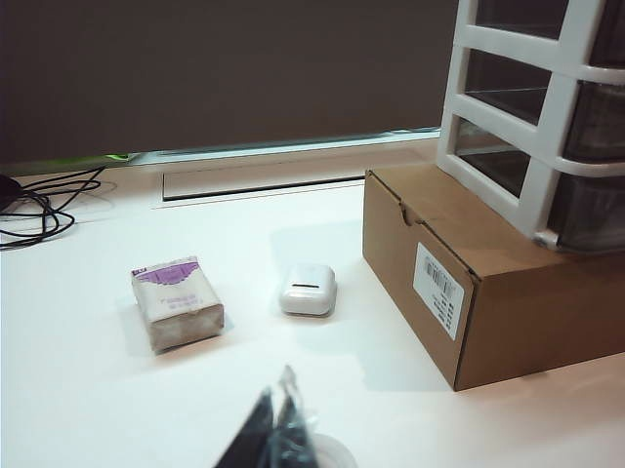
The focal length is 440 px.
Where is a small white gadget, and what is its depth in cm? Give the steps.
Location: (309, 290)
Endpoints: (283, 287), (336, 292)
Size in the image = √((336 − 283)² + (292 − 287)²) = 53 px
True size ≈ 4.3 cm
Depth = focal length × true size / size in the image = 440 × 4.3 / 53 = 35.7 cm
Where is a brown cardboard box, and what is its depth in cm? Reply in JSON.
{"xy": [525, 309], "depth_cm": 27.2}
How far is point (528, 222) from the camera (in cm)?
28.4
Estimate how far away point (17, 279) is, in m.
0.396
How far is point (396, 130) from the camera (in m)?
0.728
